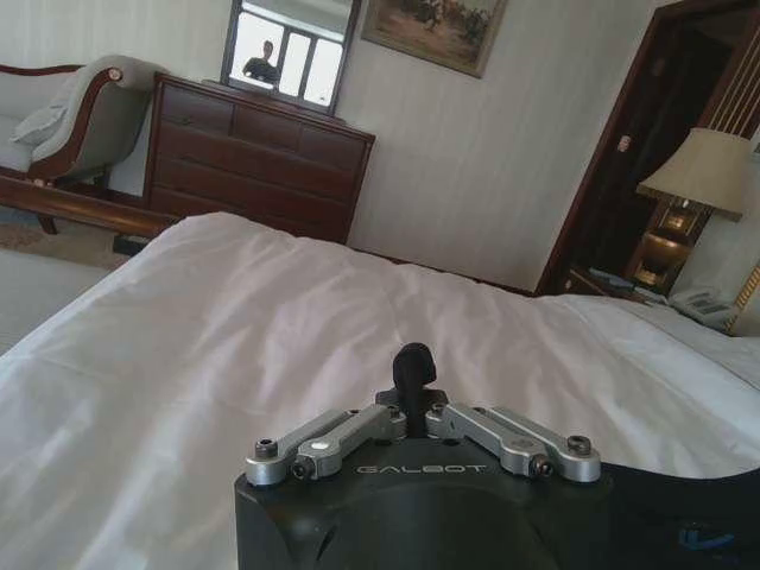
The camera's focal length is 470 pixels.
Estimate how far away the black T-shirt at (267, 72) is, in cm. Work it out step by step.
True span ≈ 20.4 cm
Endpoints: (247, 64), (279, 78)
Span in pixels = √((279 − 247)² + (78 − 64)²) = 35 px
Distance from the camera = focal length × true span ÷ span in pixels = 470 × 20.4 ÷ 35 = 273.9 cm
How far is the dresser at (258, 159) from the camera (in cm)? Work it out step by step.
True span ≈ 114.7 cm
Endpoints: (149, 141), (363, 178)
Span in pixels = √((363 − 149)² + (178 − 141)²) = 217 px
Distance from the camera = focal length × true span ÷ span in pixels = 470 × 114.7 ÷ 217 = 248.4 cm
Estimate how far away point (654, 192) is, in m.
2.087
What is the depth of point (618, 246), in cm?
330.8
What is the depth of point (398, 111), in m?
3.035
